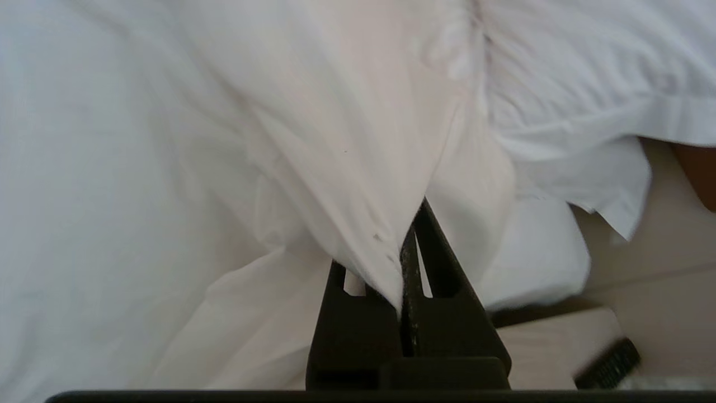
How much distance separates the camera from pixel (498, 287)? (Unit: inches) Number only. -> 19.0
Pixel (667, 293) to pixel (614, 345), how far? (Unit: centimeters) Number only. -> 12.7
